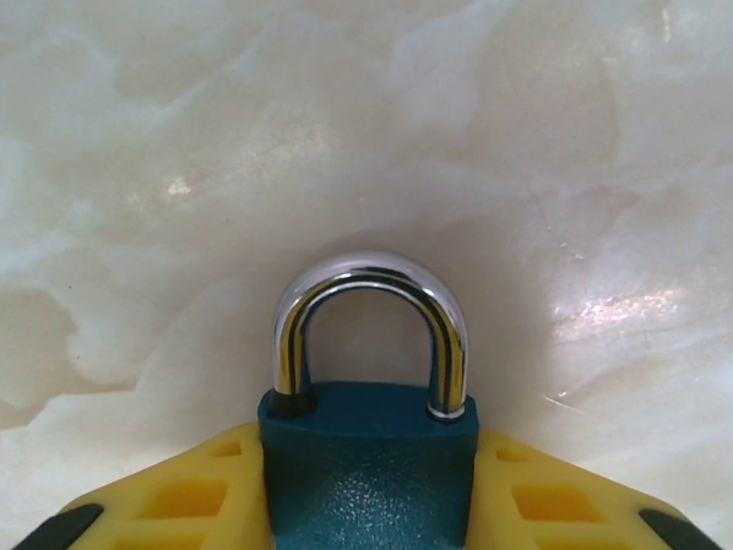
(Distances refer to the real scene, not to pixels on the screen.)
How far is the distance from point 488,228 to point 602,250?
19 mm

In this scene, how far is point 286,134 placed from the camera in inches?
2.86

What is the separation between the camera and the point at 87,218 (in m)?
0.080

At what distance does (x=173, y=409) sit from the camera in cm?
9.4

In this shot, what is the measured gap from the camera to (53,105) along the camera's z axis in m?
0.073

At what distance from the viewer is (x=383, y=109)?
0.232ft

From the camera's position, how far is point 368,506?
77 mm

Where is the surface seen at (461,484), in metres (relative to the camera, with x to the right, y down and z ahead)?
(0.014, 0.031, 0.070)

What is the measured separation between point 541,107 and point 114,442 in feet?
0.331

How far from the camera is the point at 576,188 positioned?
73mm

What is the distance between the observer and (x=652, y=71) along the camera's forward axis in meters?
0.067

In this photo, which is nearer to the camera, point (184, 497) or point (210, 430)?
point (184, 497)

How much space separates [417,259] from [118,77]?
0.053 metres

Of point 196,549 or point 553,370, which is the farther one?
point 553,370

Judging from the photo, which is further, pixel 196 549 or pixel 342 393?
pixel 342 393

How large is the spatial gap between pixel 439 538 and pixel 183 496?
0.136ft

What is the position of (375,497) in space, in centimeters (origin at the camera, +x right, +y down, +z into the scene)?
(0.1, 3.6, 7.7)
